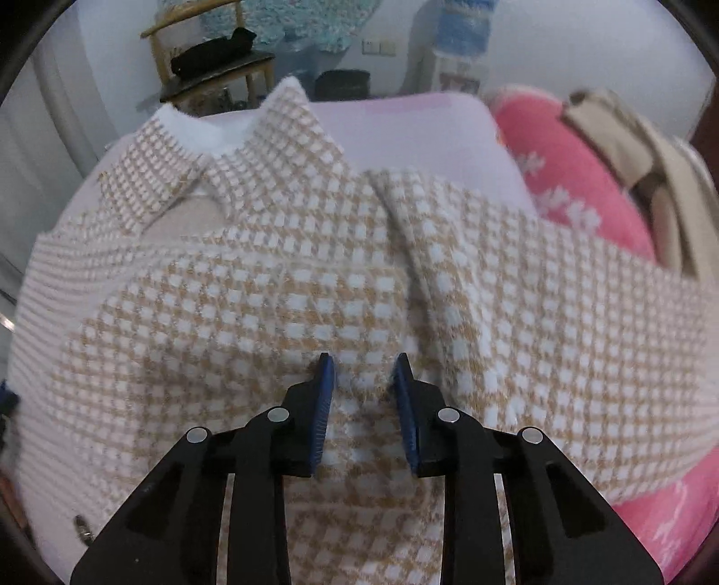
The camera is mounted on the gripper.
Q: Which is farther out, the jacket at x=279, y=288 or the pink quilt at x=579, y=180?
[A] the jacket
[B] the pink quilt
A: [B]
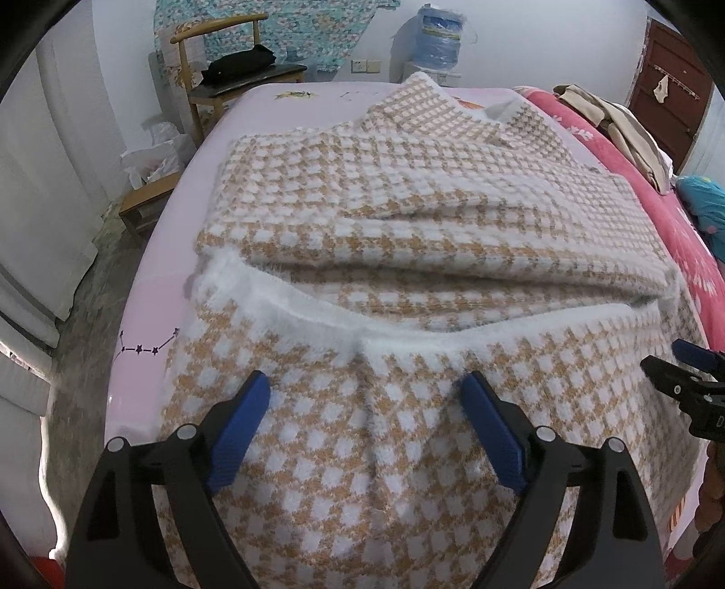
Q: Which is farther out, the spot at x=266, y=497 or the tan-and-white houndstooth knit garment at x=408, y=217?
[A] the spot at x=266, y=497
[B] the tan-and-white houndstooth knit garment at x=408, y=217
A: [B]
